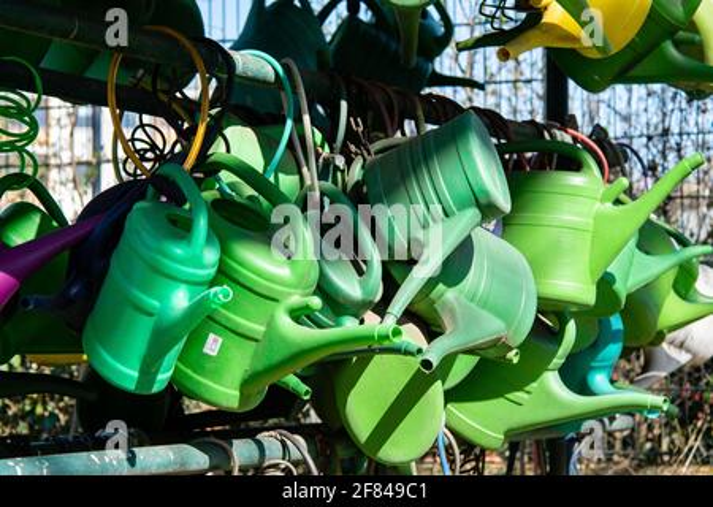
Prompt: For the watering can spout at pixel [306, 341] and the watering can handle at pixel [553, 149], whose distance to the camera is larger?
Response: watering can handle

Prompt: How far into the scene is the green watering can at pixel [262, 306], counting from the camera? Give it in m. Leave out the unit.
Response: 3.252

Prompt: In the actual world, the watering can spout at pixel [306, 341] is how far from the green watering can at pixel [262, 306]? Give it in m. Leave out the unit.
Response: 0.094

